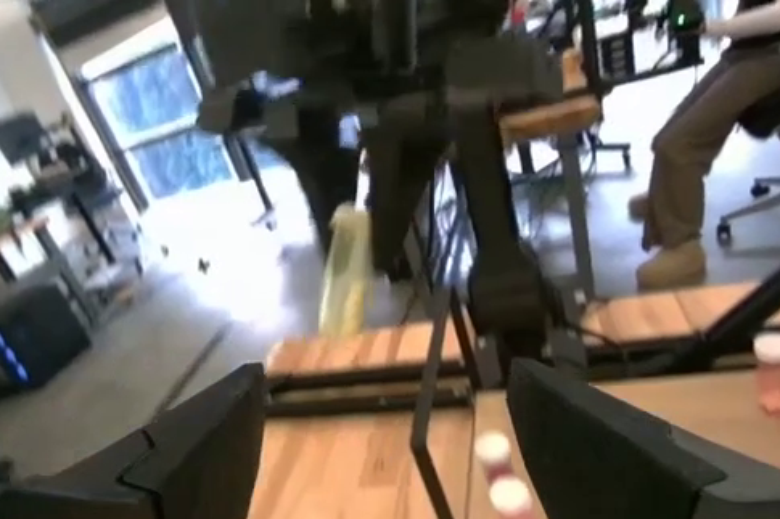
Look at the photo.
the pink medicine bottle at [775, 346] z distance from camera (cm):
38.5
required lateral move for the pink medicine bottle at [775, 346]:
right
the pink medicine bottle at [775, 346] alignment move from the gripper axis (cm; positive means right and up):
(31.7, -11.2)
